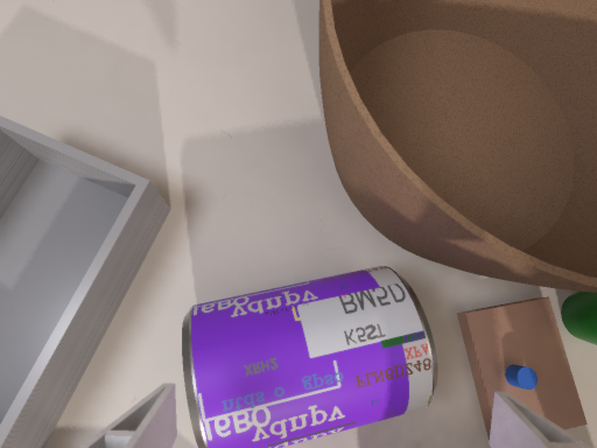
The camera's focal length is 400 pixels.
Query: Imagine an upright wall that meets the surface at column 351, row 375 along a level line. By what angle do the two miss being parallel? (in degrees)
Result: 78
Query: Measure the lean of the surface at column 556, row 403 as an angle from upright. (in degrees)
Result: 90
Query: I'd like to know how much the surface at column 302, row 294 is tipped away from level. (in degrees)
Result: 56
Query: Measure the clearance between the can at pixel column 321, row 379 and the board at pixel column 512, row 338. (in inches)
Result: 2
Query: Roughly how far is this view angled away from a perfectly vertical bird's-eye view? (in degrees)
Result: 15
